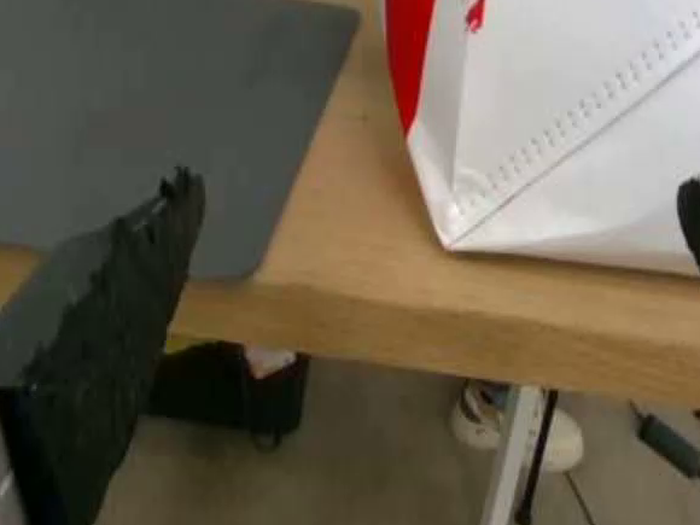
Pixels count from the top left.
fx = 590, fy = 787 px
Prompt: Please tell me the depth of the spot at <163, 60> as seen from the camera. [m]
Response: Somewhere near 0.370 m.

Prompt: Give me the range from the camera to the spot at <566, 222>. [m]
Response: It's 0.215 m away.

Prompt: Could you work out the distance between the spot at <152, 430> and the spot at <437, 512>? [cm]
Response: Roughly 57.8 cm in a straight line.

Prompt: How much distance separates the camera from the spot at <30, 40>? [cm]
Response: The spot at <30, 40> sits about 36.4 cm away.

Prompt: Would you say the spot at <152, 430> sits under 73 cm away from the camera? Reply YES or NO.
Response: NO

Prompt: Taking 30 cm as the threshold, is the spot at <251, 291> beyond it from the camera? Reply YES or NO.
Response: NO

